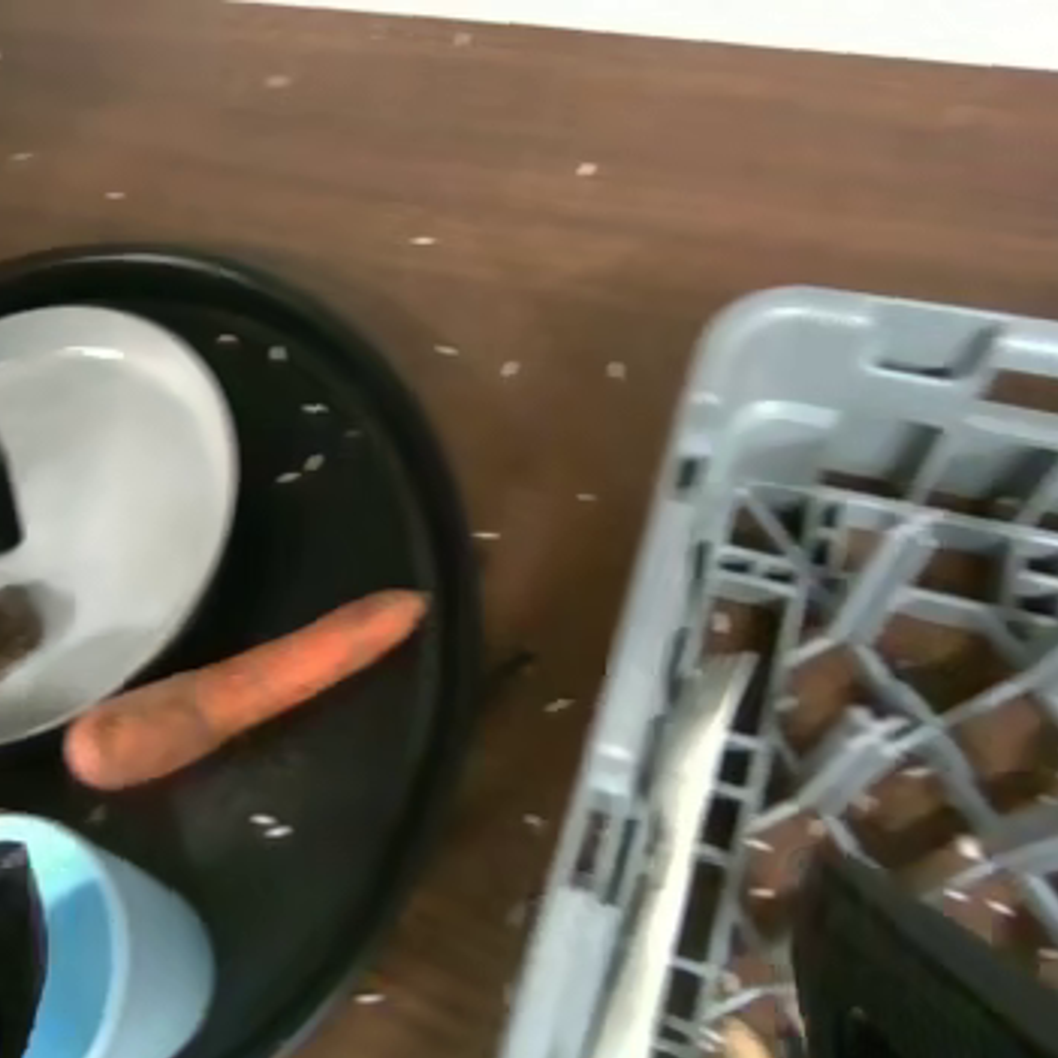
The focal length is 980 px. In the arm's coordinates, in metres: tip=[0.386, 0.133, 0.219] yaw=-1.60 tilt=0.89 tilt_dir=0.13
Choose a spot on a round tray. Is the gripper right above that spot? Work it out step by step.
Round tray: pixel (348, 529)
Spot straight below the gripper: (521, 956)
Error right in the image ≈ -0.067 m
Error up in the image ≈ 0.153 m
Image right, in the arm's axes = (cos(yaw), sin(yaw)) = (cos(-1.60), sin(-1.60)) = (-0.029, -1.000)
Image up, in the arm's axes = (-sin(yaw), cos(yaw)) = (1.000, -0.029)
Move = error right × image right + error up × image up = -0.067 × (-0.029, -1.000) + 0.153 × (1.000, -0.029) = (0.155, 0.063) m
Goal = tip + move = (0.386, 0.133) + (0.155, 0.063) = (0.541, 0.196) m
Distance to move = √(0.155² + 0.063²) = 0.167 m
Lined up (within 0.02 m)? 0.167 ≥ 0.02, so no
